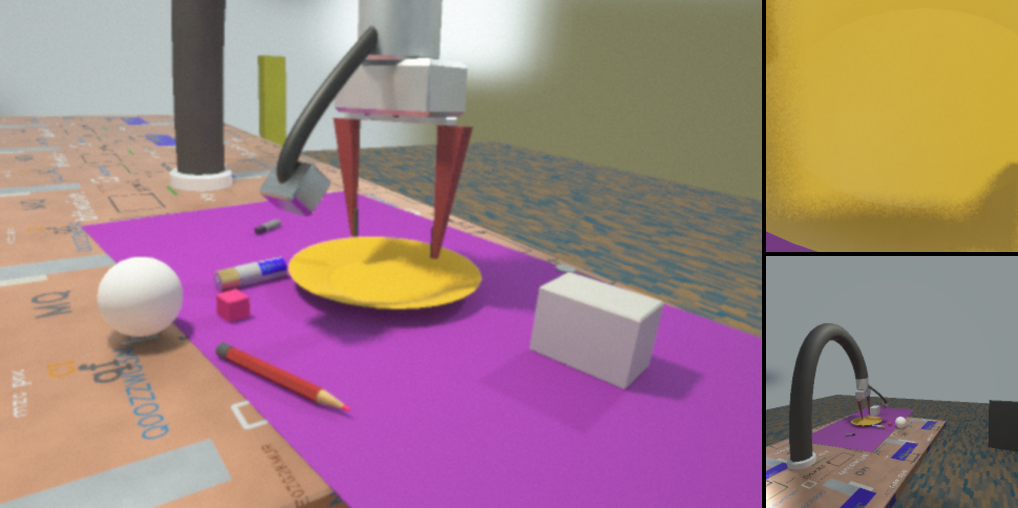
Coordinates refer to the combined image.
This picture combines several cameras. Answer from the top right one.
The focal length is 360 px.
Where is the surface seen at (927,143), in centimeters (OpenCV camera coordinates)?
(1.4, 0.7, 13.9)

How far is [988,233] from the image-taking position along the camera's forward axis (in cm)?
17.1

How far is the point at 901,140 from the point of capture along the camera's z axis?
139mm

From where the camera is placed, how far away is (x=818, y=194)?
162 mm

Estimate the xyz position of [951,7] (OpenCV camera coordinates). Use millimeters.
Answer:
(16, -32, 100)

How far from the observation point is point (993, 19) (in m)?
0.102

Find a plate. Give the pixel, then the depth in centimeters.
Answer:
(929, 69), 11.5 centimeters

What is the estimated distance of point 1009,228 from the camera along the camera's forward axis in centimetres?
16.6

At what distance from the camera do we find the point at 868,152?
0.473 ft

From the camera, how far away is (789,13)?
0.315ft

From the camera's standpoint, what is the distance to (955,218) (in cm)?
17.1
